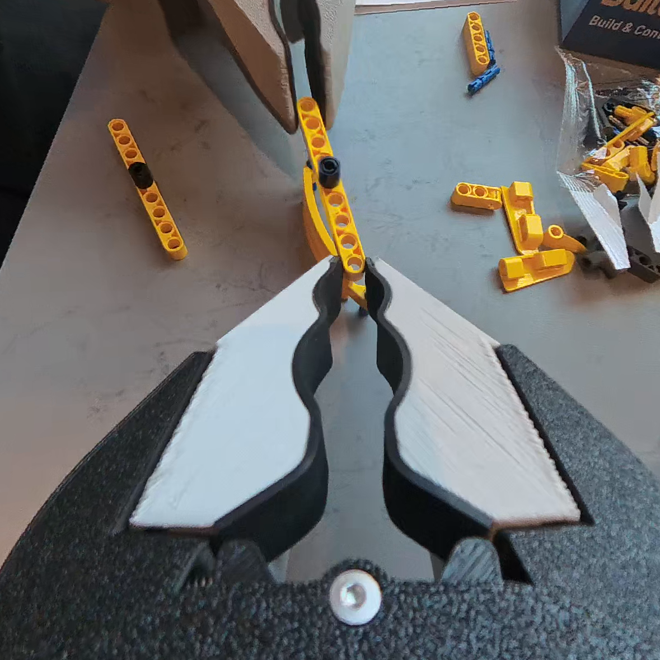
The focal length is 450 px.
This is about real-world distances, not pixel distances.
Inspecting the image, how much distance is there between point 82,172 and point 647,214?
249 mm

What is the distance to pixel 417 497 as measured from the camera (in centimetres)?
7.1

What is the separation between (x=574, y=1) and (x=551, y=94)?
0.183 feet

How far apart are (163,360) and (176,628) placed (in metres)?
0.136

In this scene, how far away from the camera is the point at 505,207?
208 millimetres

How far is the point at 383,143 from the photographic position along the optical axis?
218mm

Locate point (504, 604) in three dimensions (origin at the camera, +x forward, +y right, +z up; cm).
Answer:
(5.1, 2.0, -3.1)

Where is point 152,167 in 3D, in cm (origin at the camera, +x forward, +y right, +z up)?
(20.4, -7.8, 7.4)

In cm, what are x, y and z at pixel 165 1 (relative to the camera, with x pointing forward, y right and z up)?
(23.5, -8.6, 17.4)

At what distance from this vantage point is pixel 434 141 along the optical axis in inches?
8.70

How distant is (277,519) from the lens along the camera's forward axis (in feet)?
0.230

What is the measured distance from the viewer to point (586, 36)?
23.8 centimetres

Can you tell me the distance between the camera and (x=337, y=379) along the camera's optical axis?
18.0 centimetres

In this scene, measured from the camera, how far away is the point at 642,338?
0.195 meters

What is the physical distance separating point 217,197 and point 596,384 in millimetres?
183

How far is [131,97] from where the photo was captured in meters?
0.215
